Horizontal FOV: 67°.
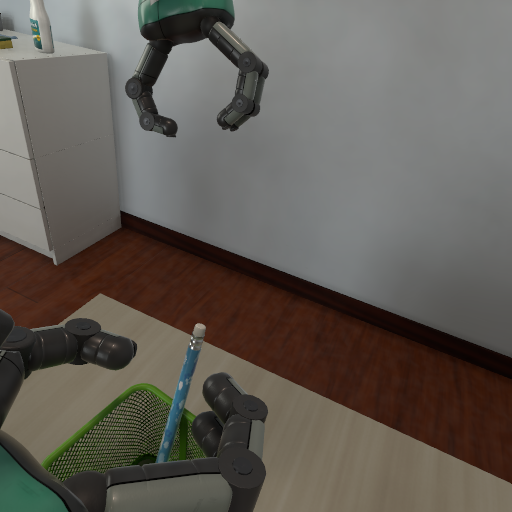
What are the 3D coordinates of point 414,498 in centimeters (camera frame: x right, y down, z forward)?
(12.5, 19.2, 30.4)

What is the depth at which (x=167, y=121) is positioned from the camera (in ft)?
1.274

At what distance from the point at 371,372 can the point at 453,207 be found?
0.636m

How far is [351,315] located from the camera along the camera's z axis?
1.615 meters

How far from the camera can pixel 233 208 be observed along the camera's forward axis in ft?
5.345

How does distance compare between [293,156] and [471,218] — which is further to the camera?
[293,156]

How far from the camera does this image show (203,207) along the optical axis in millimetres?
1696

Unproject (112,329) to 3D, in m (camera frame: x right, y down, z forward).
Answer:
(-0.152, 0.078, 0.408)

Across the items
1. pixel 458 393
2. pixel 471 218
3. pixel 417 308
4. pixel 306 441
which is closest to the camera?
pixel 306 441

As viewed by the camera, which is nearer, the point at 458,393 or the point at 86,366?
the point at 86,366

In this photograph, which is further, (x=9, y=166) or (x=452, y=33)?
(x=9, y=166)

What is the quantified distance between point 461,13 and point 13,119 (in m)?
1.408

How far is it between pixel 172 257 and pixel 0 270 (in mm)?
699

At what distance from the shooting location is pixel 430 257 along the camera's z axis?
53.75 inches

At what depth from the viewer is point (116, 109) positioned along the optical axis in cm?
164.4

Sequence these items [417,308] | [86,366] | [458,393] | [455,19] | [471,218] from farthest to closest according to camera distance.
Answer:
[417,308], [458,393], [471,218], [455,19], [86,366]

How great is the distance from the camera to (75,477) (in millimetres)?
114

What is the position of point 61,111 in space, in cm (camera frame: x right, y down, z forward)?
(-71.8, -53.3, 141.9)

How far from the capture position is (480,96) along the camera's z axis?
1.083 m

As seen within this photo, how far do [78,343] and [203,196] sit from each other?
4.933ft

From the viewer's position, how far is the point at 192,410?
13.47 inches

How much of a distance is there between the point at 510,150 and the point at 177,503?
1310mm

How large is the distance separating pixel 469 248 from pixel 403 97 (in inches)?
21.46
